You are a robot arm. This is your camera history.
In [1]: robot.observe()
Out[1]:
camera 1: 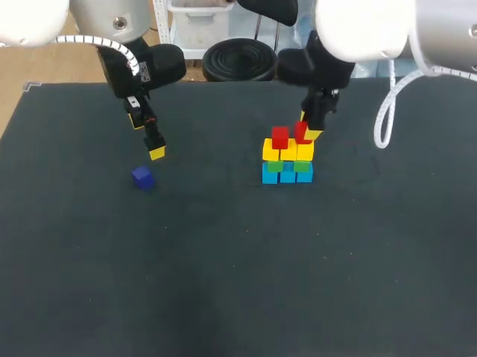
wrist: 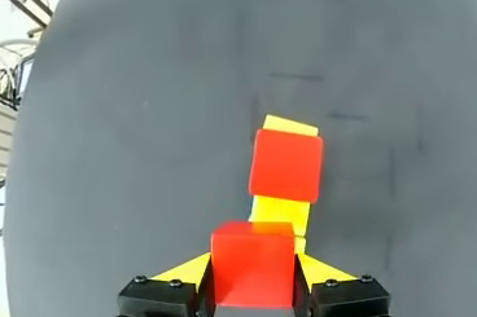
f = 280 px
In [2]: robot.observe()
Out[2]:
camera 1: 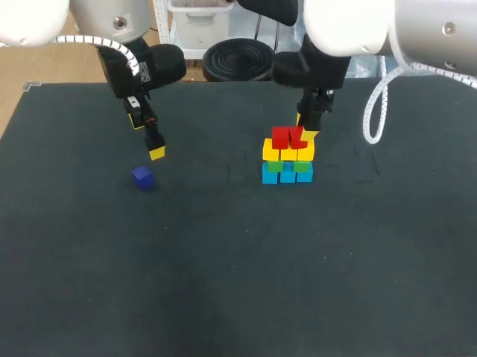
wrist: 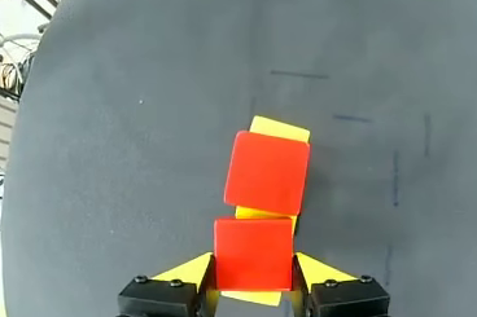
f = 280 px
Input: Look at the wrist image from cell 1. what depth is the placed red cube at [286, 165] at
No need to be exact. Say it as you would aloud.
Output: Five inches
